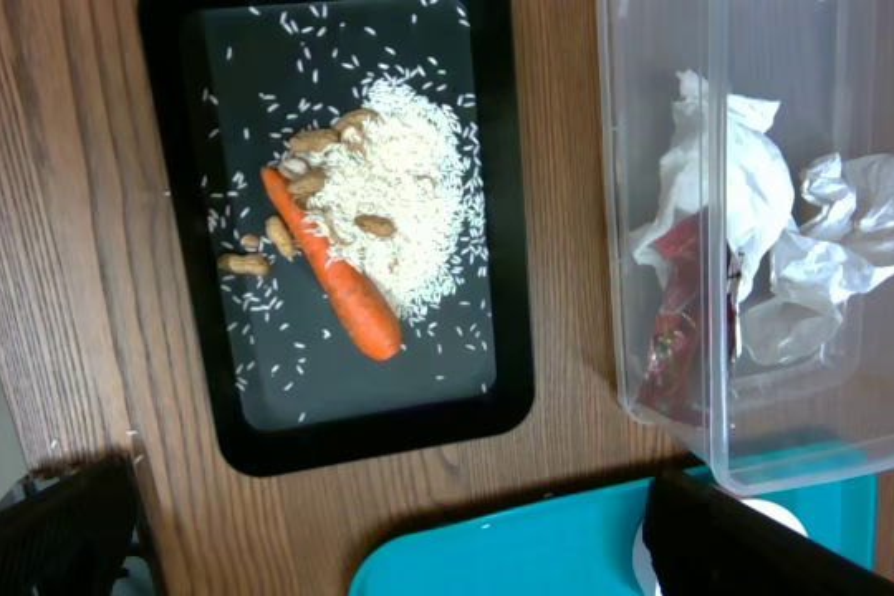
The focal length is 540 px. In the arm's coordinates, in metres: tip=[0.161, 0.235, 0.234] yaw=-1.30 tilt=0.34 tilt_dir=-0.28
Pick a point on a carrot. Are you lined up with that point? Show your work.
Carrot: at (366, 317)
Going straight down, the gripper lands at: (320, 291)
Error right in the picture ≈ 0.025 m
Error up in the picture ≈ -0.012 m
Picture right, in the arm's axes = (cos(yaw), sin(yaw)) = (cos(-1.30), sin(-1.30)) = (0.267, -0.964)
Picture up, in the arm's axes = (-sin(yaw), cos(yaw)) = (0.964, 0.267)
Move = error right × picture right + error up × picture up = 0.025 × (0.267, -0.964) + (-0.012) × (0.964, 0.267) = (-0.005, -0.027) m
Goal = tip + move = (0.161, 0.235) + (-0.005, -0.027) = (0.156, 0.208) m
Distance to move = √((-0.005)² + (-0.027)²) = 0.027 m
Lined up (within 0.02 m)? 0.027 ≥ 0.02, so no
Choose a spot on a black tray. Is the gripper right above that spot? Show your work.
Black tray: at (363, 408)
Going straight down, the gripper lands at: (320, 291)
Error right in the picture ≈ 0.027 m
Error up in the picture ≈ -0.076 m
Picture right, in the arm's axes = (cos(yaw), sin(yaw)) = (cos(-1.30), sin(-1.30)) = (0.267, -0.964)
Picture up, in the arm's axes = (-sin(yaw), cos(yaw)) = (0.964, 0.267)
Move = error right × picture right + error up × picture up = 0.027 × (0.267, -0.964) + (-0.076) × (0.964, 0.267) = (-0.066, -0.046) m
Goal = tip + move = (0.161, 0.235) + (-0.066, -0.046) = (0.095, 0.189) m
Distance to move = √((-0.066)² + (-0.046)²) = 0.080 m
Lined up (within 0.02 m)? 0.080 ≥ 0.02, so no
